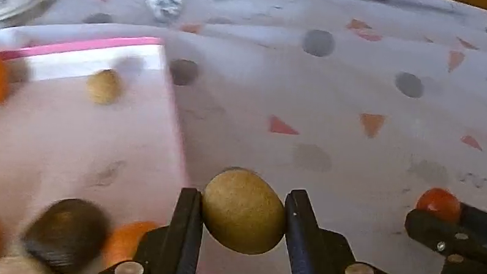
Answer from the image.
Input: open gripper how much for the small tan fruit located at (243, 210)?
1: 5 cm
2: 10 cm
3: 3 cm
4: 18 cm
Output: 3: 3 cm
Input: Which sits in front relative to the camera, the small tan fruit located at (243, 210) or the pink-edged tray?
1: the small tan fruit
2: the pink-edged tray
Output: 1: the small tan fruit
